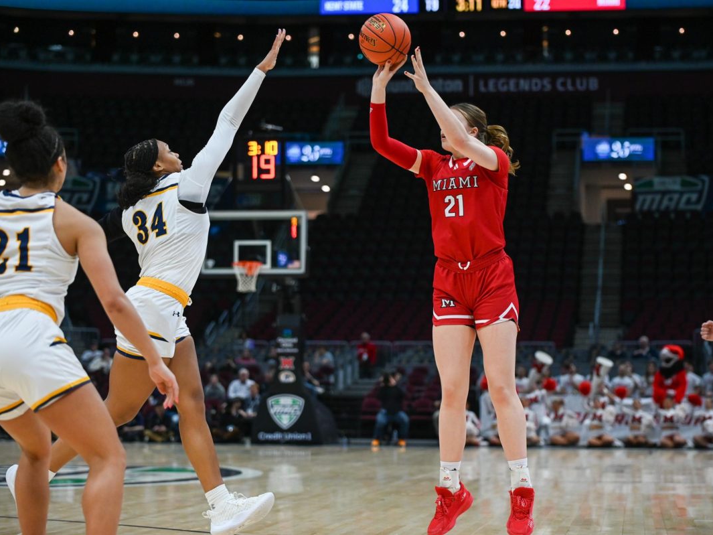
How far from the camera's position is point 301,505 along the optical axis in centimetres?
662

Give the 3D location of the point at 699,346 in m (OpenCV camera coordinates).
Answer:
(5.84, 1.34, 16.01)

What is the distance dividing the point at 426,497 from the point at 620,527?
201 centimetres

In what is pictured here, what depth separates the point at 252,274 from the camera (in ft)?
47.1

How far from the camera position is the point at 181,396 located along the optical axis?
15.3ft

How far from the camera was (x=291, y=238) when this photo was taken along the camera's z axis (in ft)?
47.1

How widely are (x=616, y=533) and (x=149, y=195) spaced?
3.21 meters

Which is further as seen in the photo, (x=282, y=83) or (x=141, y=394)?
(x=282, y=83)

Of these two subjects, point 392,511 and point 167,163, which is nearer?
point 167,163

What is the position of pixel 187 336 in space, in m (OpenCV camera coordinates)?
(-0.85, 0.35, 4.77)

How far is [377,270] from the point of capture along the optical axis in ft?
73.2

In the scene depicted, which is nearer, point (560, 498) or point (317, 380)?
point (560, 498)

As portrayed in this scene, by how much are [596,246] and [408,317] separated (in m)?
6.53

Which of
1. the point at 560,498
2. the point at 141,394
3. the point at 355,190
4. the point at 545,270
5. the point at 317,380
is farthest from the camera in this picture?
the point at 355,190

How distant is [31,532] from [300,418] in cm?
1165

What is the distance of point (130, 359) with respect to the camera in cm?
448

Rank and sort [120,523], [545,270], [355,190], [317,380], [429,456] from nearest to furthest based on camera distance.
1. [120,523]
2. [429,456]
3. [317,380]
4. [545,270]
5. [355,190]

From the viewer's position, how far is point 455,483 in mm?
4812

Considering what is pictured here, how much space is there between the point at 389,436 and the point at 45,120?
44.4 feet

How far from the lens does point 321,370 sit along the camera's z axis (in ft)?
58.5

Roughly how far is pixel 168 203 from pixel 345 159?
76.9ft

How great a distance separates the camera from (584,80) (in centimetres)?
2862

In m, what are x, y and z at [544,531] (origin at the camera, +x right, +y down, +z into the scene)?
(1.07, 1.50, 5.35)
